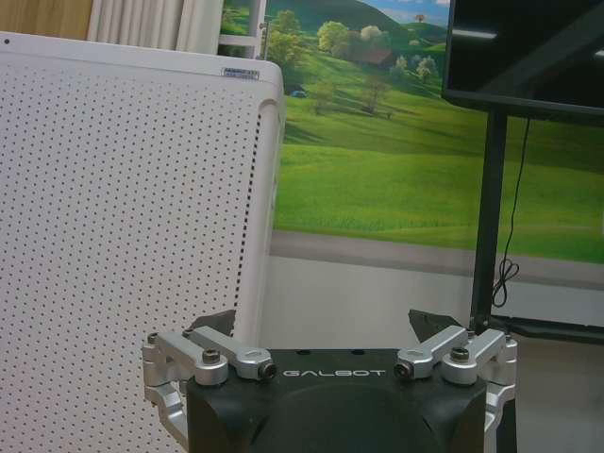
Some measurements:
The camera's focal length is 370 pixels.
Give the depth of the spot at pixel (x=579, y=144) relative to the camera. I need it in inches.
Around 46.4 in.

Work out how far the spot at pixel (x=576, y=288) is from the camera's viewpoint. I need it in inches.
45.5 in or so.

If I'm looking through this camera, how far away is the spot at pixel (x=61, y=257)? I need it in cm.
66.0 cm, roughly.

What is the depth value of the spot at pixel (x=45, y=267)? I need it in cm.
65.9 cm from the camera.

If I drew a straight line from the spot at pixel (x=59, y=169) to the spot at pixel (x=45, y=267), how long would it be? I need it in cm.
Roughly 17.9 cm in a straight line.

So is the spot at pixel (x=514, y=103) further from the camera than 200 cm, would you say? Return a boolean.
false

